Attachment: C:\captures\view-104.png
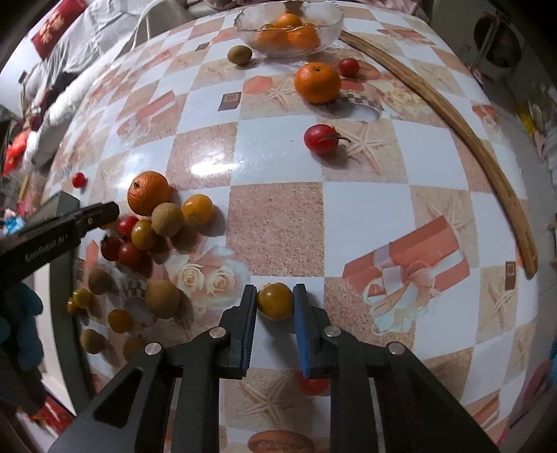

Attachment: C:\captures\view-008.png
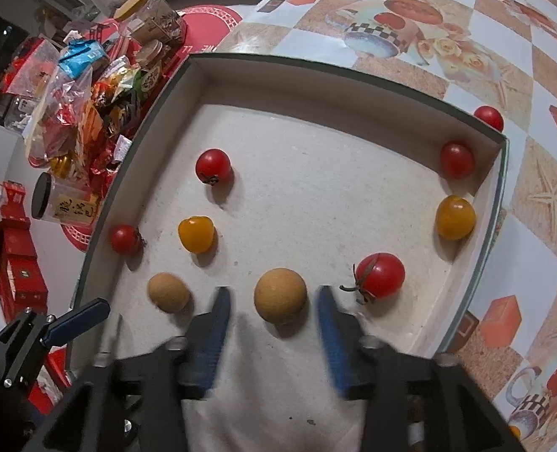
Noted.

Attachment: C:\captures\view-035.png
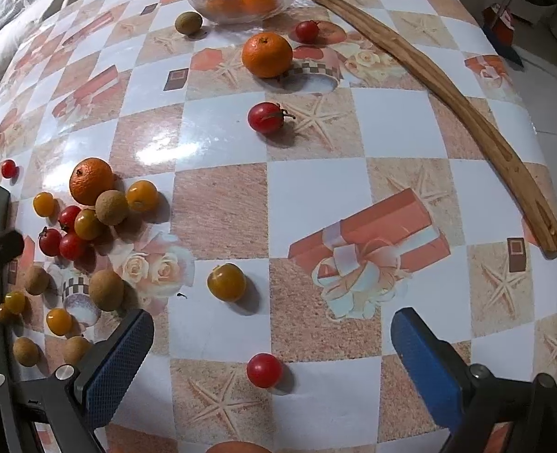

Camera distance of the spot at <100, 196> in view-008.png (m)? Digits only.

0.455

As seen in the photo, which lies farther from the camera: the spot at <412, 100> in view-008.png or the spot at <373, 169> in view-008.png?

spot at <373, 169> in view-008.png

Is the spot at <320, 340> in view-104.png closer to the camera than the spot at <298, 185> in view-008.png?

Yes.

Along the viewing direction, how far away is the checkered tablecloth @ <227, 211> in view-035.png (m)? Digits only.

0.178

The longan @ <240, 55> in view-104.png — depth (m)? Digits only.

0.166

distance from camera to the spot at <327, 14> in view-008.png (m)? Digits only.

0.163

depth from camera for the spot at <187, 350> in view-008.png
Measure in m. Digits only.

0.073

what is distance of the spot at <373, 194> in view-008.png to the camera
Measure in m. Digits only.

0.130

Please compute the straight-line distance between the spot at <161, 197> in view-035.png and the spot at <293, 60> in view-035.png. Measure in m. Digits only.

0.152

